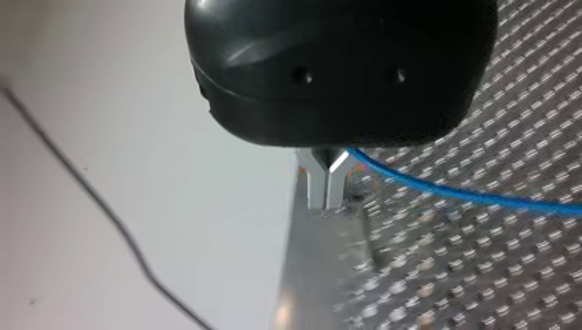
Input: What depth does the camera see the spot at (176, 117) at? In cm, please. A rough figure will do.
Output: 45 cm
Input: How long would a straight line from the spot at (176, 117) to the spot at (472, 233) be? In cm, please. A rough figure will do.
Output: 31 cm
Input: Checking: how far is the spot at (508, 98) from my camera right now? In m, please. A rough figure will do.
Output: 0.37 m
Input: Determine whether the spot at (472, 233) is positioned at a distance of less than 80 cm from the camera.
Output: Yes
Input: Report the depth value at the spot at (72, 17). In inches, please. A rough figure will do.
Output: 23 in
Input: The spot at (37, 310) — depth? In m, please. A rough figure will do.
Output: 0.39 m
